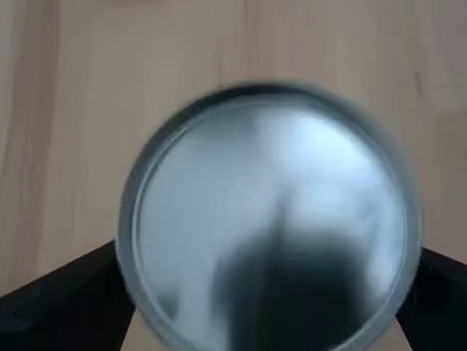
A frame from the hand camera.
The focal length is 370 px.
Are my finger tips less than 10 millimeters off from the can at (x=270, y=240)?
No.
